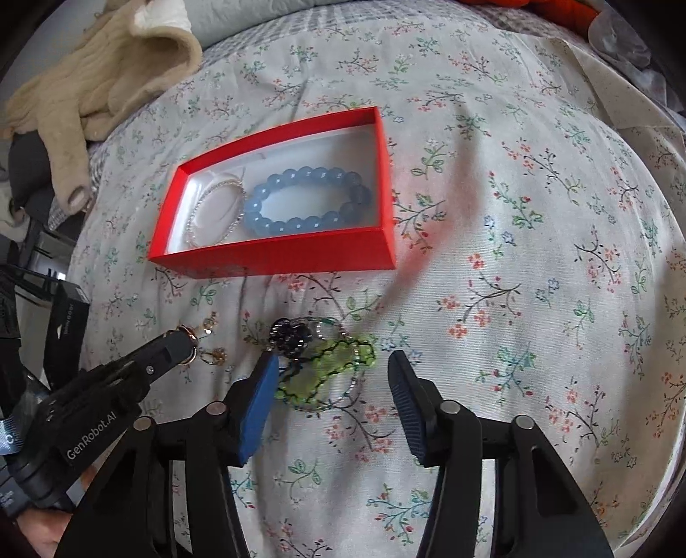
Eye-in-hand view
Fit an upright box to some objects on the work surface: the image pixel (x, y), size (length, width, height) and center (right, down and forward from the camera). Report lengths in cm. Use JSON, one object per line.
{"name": "red box", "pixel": [368, 248], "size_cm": [18.8, 10.3, 5.8], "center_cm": [-6.0, -5.8, 18.1]}

